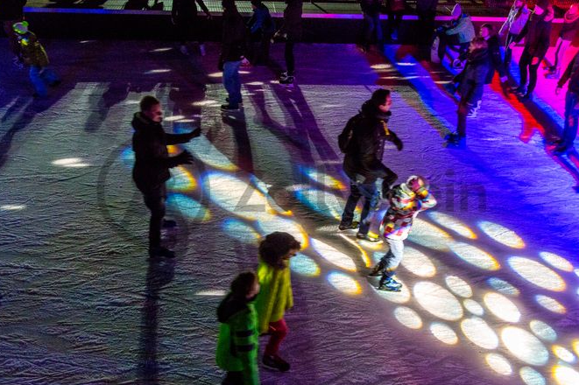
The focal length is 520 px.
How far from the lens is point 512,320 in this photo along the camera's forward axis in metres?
4.58

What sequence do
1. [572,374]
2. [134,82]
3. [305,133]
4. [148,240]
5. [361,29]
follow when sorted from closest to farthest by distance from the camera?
1. [572,374]
2. [148,240]
3. [305,133]
4. [134,82]
5. [361,29]

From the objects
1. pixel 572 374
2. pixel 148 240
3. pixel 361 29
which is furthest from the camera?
pixel 361 29

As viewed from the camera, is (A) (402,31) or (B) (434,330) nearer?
(B) (434,330)

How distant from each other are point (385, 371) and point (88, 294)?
104 inches

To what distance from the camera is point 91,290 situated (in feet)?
15.2

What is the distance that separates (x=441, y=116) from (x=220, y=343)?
6.66 metres

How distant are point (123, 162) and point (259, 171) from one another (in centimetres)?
181

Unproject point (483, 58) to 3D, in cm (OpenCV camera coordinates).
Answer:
(263, -182, 699)

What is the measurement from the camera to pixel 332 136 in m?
7.91

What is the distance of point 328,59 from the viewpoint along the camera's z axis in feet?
37.9

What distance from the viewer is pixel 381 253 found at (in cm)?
537

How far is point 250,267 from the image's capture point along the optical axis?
5047mm

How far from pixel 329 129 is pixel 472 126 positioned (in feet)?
7.86

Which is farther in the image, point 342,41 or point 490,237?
point 342,41

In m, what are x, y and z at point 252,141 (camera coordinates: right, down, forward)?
(-0.54, -0.75, 7.62)

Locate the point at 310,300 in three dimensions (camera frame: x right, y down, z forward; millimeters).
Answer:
(191, 978, 4686)

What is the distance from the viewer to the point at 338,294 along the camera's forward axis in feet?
15.7

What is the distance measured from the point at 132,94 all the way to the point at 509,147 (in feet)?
20.6

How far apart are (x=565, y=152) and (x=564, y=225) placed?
7.04 ft

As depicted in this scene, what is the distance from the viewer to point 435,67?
37.1ft

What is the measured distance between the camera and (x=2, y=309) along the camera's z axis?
14.4 feet

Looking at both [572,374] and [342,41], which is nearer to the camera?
[572,374]
